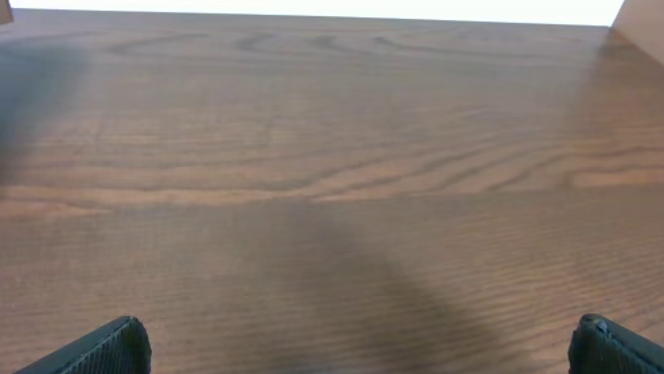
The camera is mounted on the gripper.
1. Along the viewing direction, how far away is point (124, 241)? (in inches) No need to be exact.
11 inches
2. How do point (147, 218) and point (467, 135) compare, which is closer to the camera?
Point (147, 218)
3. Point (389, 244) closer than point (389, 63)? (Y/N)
Y
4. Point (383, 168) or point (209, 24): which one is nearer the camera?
Point (383, 168)
